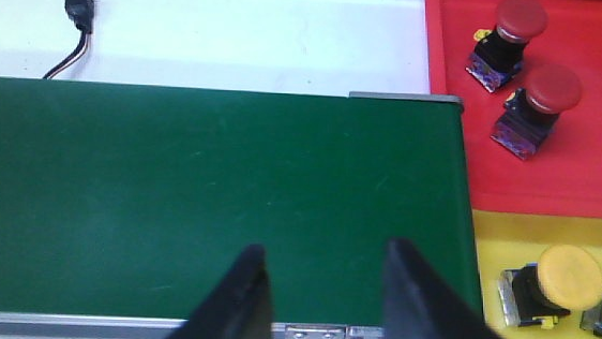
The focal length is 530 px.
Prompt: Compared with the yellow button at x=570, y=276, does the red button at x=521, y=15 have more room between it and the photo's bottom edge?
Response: yes

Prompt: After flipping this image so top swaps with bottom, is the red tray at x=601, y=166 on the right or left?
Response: right

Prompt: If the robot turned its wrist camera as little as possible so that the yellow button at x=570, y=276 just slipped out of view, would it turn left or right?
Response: left

